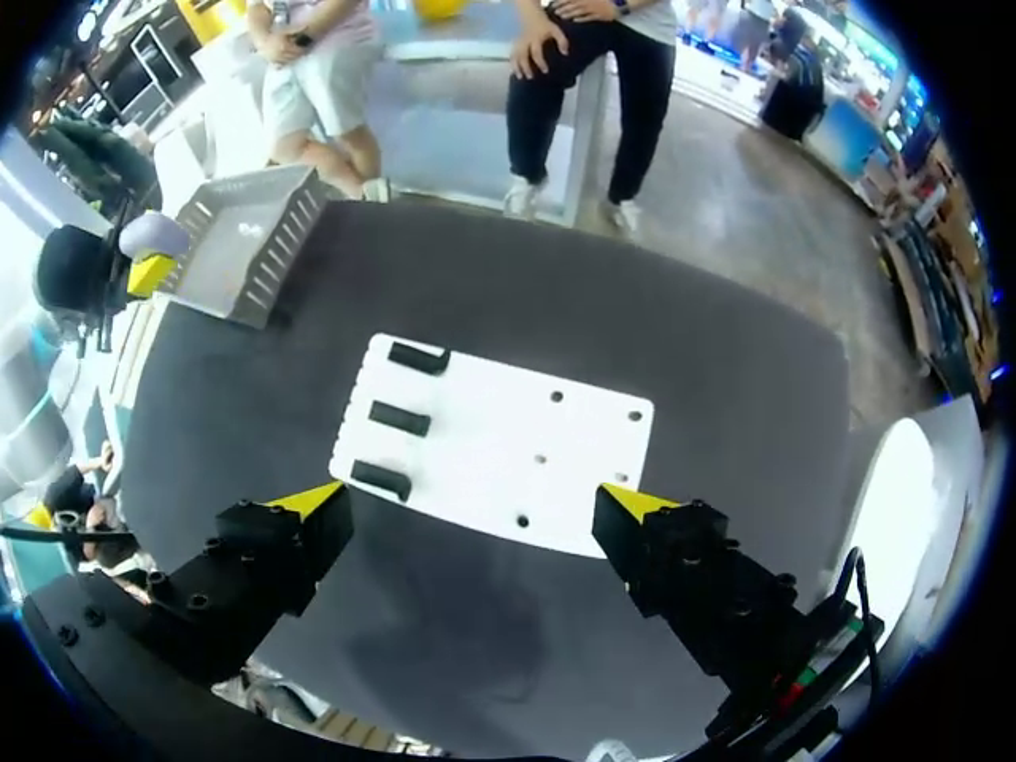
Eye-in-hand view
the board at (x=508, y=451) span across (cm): 16
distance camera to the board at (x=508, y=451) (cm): 30
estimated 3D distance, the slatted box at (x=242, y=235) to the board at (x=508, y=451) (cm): 54
